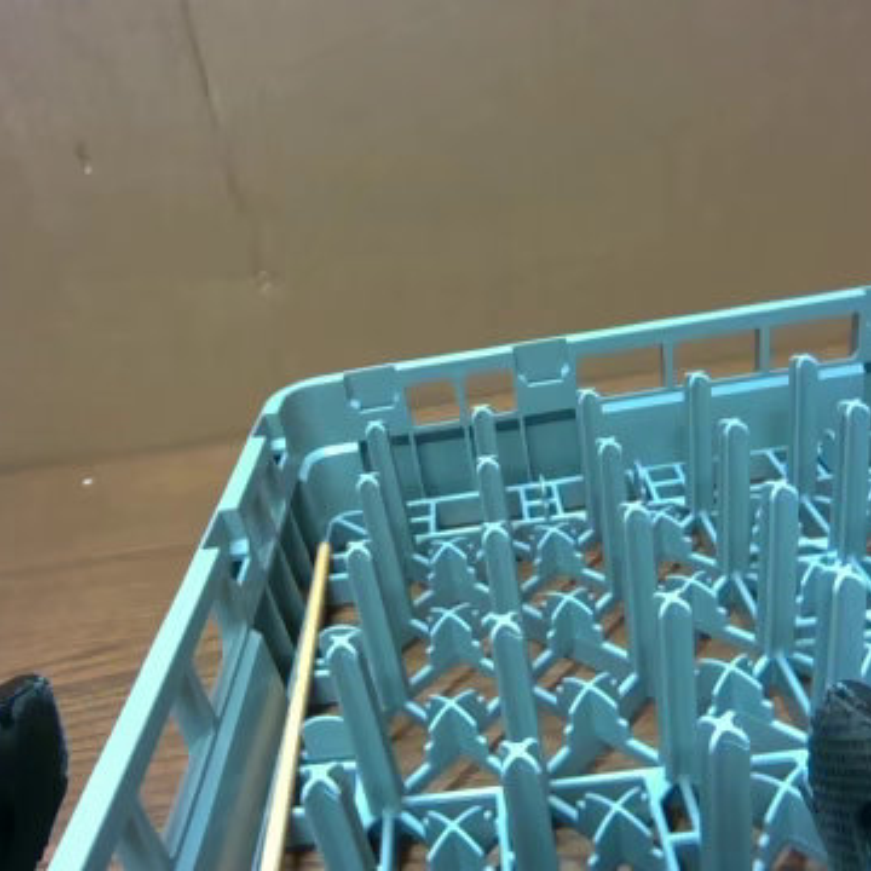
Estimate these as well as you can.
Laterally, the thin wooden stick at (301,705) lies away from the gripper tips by 2.2 in to the left.
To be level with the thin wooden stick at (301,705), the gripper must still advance 6.9 in.
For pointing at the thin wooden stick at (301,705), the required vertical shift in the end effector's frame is down.
